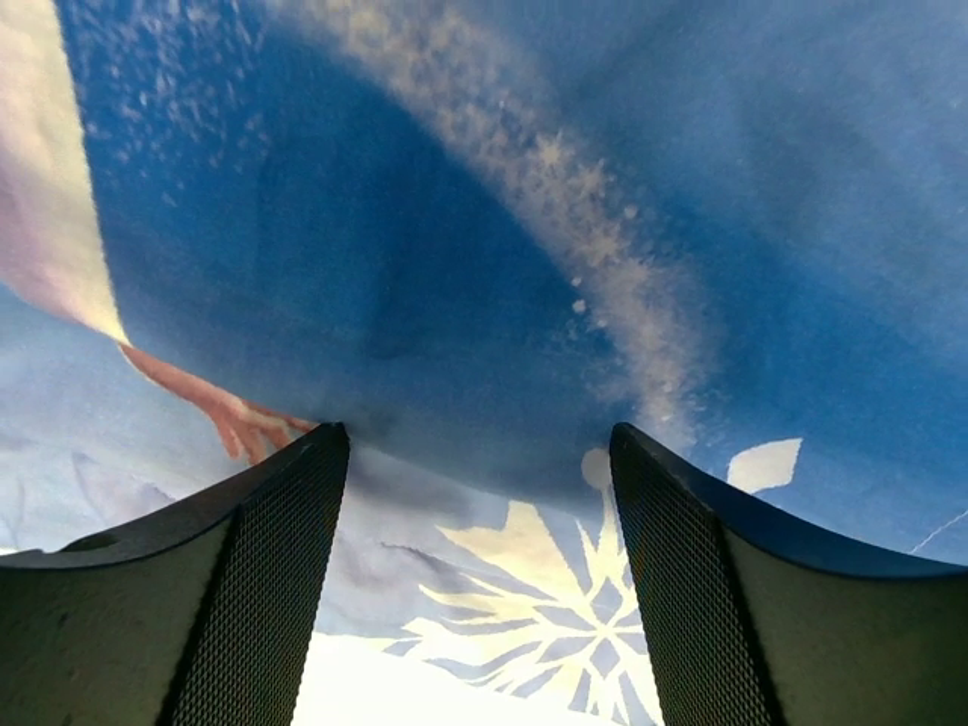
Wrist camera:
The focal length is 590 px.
1. Quick one: lateral offset from the jaws to the cloth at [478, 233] in mm? No need to be exact.
right: 1mm
2. Along the direction of approach, how far does the cloth lie ahead of the tips?
A: 24mm B: 13mm
B
